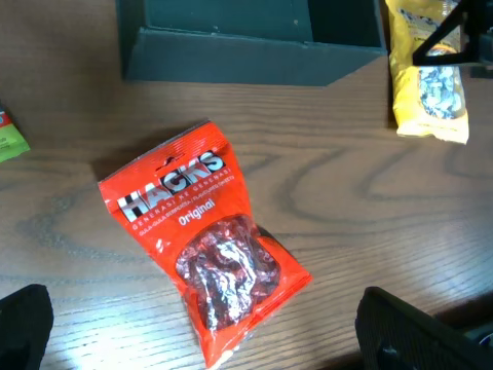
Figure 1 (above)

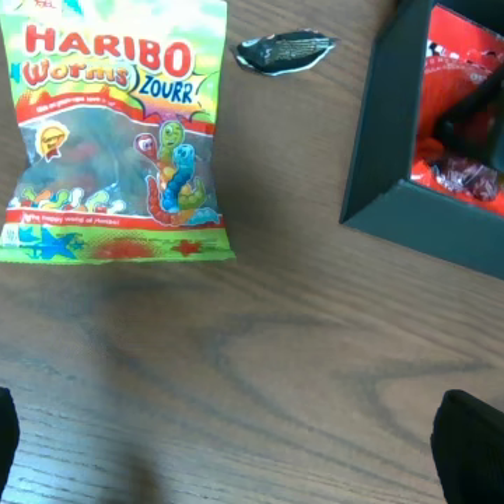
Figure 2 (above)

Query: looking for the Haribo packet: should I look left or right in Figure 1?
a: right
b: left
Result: a: right
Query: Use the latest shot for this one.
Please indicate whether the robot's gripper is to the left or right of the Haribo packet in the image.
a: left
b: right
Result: b: right
